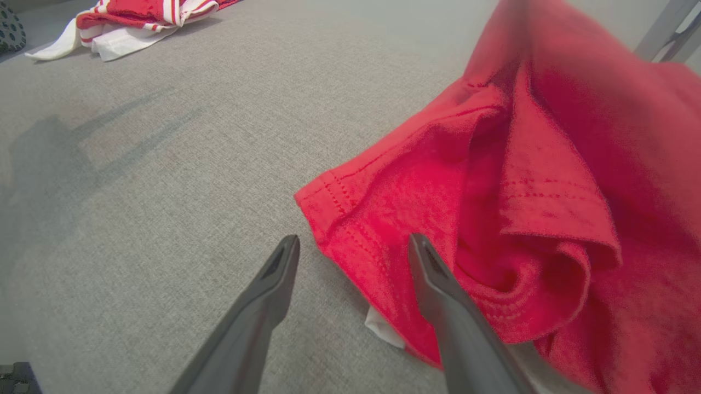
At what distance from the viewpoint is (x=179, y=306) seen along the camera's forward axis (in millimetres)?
129

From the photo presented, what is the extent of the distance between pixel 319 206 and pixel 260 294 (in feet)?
0.132

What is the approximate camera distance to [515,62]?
0.338 ft

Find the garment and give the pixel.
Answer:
(520, 164)

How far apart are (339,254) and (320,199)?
22 millimetres

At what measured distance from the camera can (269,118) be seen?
0.204m

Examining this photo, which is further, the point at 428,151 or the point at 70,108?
the point at 70,108

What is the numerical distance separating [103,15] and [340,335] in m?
0.383

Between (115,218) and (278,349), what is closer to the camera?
(278,349)

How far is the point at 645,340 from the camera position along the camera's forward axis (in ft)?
0.238

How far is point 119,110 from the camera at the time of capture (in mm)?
218

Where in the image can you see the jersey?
(131, 13)

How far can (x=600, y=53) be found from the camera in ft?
0.250

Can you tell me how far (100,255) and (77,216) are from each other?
0.133 feet

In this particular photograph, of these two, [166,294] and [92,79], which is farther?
[92,79]

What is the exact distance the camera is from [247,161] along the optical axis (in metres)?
0.179

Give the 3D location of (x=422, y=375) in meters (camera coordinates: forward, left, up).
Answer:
(0.106, -0.029, -0.063)

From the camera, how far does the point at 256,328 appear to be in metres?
0.068

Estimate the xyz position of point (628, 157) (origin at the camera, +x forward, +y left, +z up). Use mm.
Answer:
(72, -78, 17)
